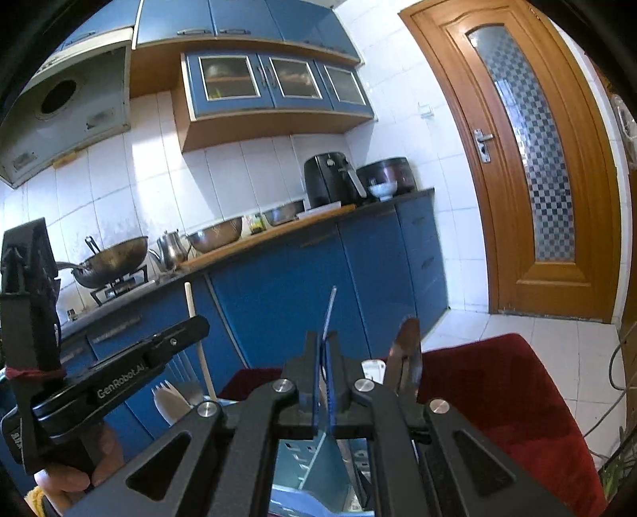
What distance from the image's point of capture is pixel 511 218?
957 mm

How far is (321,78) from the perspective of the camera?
102.8 centimetres

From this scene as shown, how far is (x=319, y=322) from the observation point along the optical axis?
0.819 meters

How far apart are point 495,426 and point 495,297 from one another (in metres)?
1.307

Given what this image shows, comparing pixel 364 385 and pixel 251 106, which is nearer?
pixel 364 385

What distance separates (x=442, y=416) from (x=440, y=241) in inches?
59.32

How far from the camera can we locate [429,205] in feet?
4.201

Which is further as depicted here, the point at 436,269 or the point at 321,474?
the point at 436,269

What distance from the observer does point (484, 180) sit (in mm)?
995

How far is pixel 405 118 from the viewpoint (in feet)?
3.848

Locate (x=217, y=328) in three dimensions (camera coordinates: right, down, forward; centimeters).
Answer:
(-27.5, 13.9, 60.9)

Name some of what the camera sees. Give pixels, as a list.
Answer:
- thin flat utensil [329,310]

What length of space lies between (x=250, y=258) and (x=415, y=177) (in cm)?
115.5

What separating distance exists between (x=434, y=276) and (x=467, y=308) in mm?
360

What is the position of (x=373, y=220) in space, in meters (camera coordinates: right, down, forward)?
(0.223, -0.230, 0.968)

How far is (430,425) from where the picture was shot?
0.062 metres

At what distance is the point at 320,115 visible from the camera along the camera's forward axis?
1106 mm

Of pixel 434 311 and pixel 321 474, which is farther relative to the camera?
pixel 434 311
